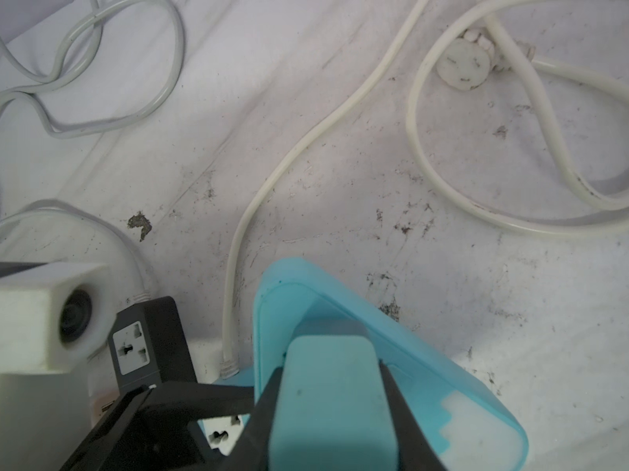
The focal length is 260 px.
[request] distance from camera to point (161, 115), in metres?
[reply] That's 0.273 metres.
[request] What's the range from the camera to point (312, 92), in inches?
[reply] 8.6 inches.
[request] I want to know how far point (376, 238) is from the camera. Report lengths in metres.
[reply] 0.196 metres from the camera.
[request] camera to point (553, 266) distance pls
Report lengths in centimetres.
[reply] About 15.9 centimetres.
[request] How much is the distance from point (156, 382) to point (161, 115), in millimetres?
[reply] They're about 231 millimetres apart.
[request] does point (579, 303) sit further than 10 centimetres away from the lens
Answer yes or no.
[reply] Yes.
